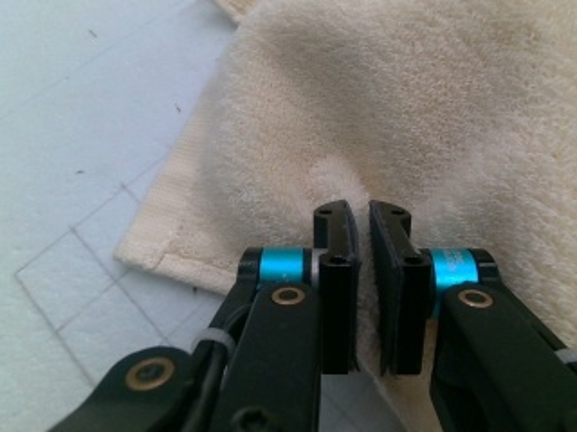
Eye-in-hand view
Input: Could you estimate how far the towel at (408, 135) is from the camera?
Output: 10.1 cm
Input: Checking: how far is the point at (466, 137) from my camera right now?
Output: 9.3 cm
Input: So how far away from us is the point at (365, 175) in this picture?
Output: 11.0 cm
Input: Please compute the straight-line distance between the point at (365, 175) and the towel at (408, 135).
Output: 1.7 cm
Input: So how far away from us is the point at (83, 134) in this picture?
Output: 14.2 cm
